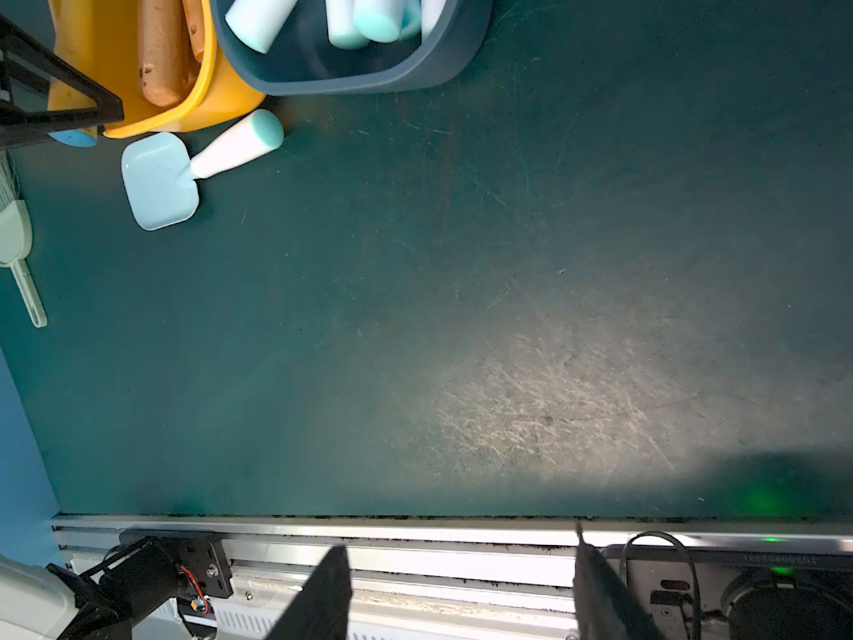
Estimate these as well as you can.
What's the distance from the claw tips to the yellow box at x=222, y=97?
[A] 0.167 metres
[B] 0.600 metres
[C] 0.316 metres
[C]
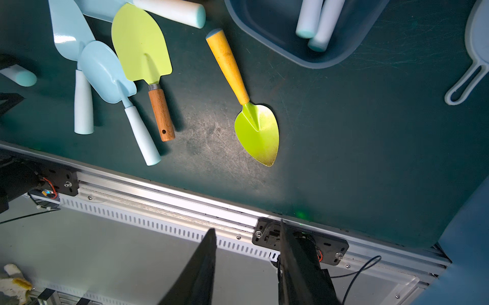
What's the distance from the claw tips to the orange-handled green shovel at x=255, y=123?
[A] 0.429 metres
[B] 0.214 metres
[B]
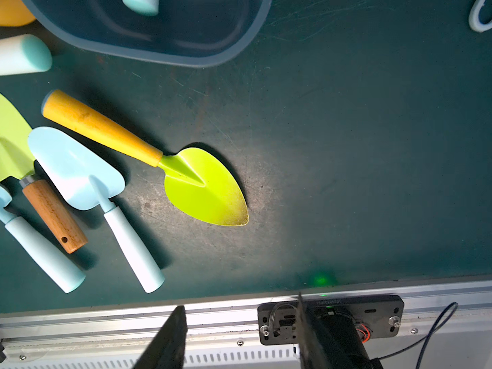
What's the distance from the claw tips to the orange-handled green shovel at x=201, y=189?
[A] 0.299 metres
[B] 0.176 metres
[B]
